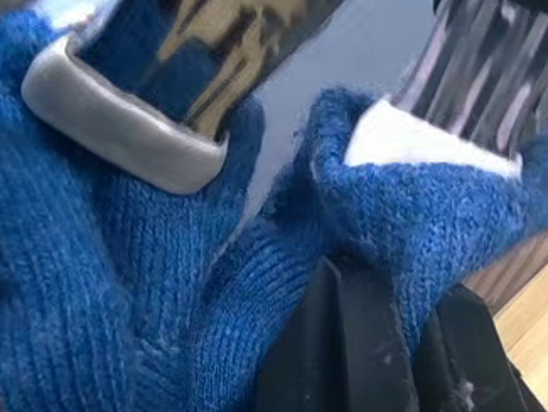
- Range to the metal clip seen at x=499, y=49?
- 7.6 centimeters
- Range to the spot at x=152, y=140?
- 7.1 centimeters
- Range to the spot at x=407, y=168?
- 8.0 centimeters
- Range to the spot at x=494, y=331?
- 7.0 centimeters
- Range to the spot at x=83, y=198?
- 7.0 centimeters
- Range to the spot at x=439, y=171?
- 7.9 centimeters
